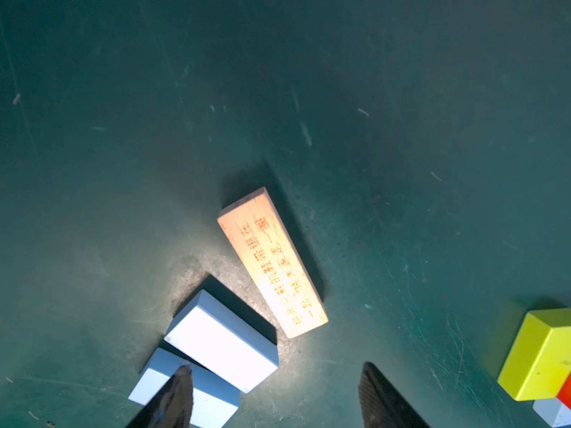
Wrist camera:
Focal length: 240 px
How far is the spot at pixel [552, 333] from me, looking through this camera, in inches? 5.7 in
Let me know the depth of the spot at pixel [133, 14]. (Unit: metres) 0.093 m
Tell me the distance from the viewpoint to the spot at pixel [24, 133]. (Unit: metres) 0.102 m
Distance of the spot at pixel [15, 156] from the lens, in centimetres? 10.5 cm
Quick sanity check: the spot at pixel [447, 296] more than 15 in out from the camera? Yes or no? no
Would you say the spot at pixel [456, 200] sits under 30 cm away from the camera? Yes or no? yes
